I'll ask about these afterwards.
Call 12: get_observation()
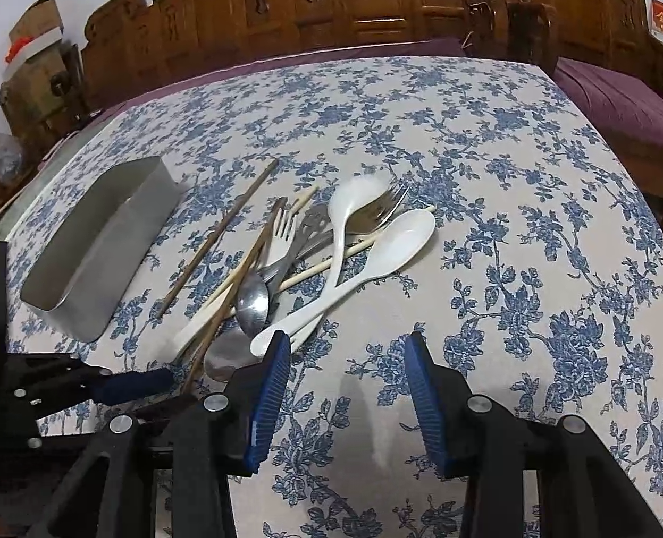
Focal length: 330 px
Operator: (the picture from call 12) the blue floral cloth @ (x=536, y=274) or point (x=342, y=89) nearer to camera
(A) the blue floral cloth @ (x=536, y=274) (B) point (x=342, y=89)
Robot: A
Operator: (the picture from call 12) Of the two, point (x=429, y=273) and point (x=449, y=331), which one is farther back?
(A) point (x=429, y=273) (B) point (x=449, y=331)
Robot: A
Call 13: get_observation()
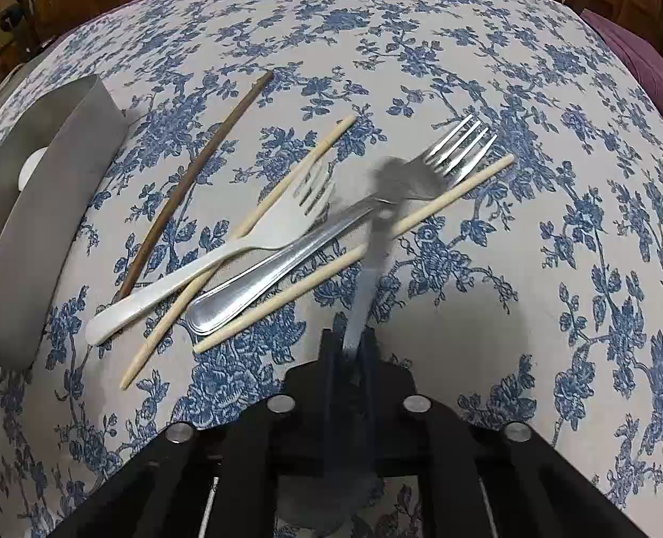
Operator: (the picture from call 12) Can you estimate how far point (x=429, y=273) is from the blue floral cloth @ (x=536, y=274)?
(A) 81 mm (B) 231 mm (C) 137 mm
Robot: A
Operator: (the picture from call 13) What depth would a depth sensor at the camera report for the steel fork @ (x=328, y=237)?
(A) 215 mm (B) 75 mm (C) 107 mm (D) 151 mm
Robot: D
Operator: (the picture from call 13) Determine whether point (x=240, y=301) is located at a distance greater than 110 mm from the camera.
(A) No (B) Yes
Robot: B
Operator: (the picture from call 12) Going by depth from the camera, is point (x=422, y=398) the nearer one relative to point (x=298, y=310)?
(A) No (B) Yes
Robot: B
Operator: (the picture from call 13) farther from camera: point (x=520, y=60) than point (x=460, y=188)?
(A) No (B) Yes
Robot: B
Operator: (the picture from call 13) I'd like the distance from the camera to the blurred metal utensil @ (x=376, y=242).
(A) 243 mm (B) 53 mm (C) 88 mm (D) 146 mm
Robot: D
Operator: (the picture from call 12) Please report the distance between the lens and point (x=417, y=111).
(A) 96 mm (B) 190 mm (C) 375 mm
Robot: C
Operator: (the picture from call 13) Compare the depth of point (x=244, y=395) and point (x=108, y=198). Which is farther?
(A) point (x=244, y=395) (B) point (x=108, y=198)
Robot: B
